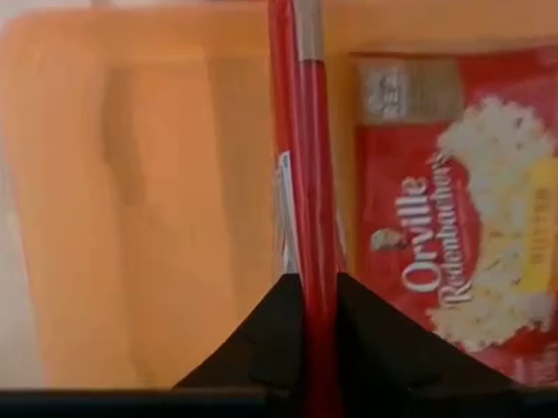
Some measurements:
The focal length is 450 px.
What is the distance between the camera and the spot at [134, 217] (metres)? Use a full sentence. The distance from the camera to the spot at [134, 217] is 0.213 m.
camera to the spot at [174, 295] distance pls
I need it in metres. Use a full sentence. The camera's distance to the spot at [174, 295] comes out to 0.222 m.
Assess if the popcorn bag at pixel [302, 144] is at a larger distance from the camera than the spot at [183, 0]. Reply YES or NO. NO
